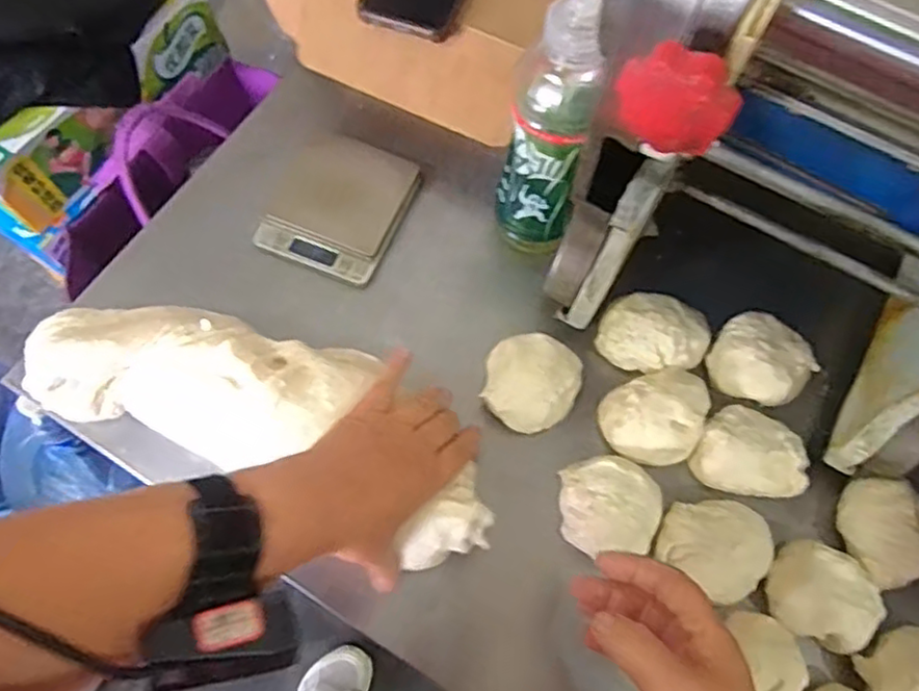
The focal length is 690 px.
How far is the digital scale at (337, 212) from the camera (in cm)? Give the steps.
Opposite edges: (369, 144), (310, 268)
Actual size ≈ 11.9 cm
Size in pixels = √((369 − 310)² + (268 − 144)²) = 137 px
Distance = focal length × actual size / size in pixels = 690 × 11.9 / 137 = 59.9 cm
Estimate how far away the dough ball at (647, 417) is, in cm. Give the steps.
Opposite edges: (597, 410), (710, 410)
Actual size ≈ 8.4 cm
Size in pixels = 710 − 597 = 113 px
Distance = focal length × actual size / size in pixels = 690 × 8.4 / 113 = 51.3 cm
